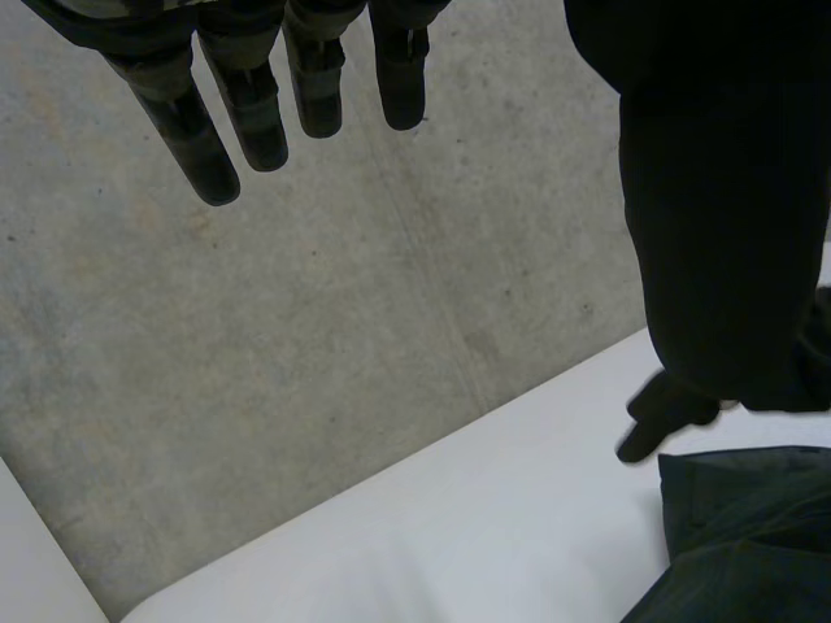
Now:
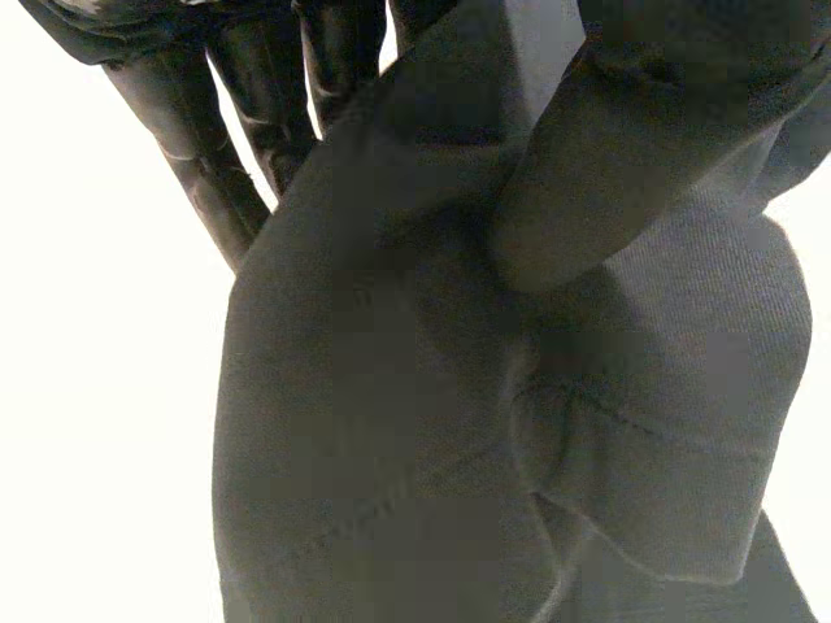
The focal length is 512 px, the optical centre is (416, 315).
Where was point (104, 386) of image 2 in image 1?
[262, 569]
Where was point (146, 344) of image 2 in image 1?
[302, 521]
